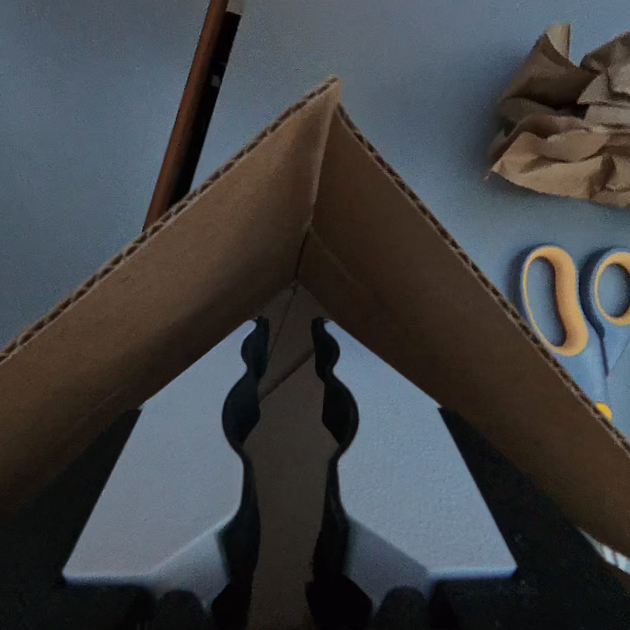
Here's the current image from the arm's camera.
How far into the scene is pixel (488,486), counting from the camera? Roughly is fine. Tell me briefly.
Pixel (488,486) lies at roughly 8 cm from the camera.
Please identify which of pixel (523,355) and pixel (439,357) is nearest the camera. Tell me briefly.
From the camera's viewpoint, the closer of pixel (523,355) and pixel (439,357) is pixel (523,355).
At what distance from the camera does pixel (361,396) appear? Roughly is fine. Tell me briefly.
From the lens, pixel (361,396) is about 10 cm away.
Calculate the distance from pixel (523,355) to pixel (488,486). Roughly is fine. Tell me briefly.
Straight-line distance, pixel (523,355) to pixel (488,486): 4 cm.
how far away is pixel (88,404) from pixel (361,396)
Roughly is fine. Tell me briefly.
Measured point to point, pixel (361,396) and pixel (88,404) are 9 cm apart.
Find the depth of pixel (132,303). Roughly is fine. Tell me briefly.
Pixel (132,303) is at a depth of 10 cm.
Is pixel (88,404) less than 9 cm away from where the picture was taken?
no
